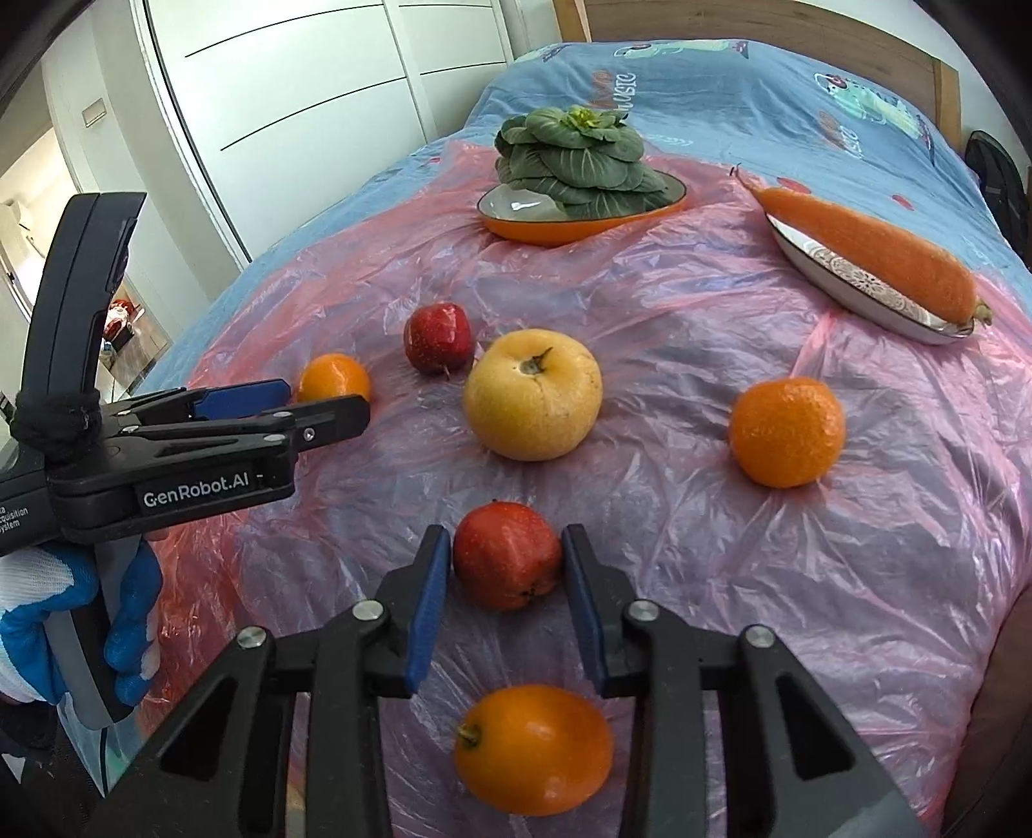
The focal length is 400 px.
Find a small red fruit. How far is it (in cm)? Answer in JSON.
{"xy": [507, 554], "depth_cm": 10.6}
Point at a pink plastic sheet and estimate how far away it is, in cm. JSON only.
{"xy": [653, 298], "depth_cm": 18.0}
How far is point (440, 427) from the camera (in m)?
0.172
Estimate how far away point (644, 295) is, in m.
0.182
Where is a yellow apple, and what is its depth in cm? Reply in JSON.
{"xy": [532, 397], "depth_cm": 13.6}
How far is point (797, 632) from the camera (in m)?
0.084
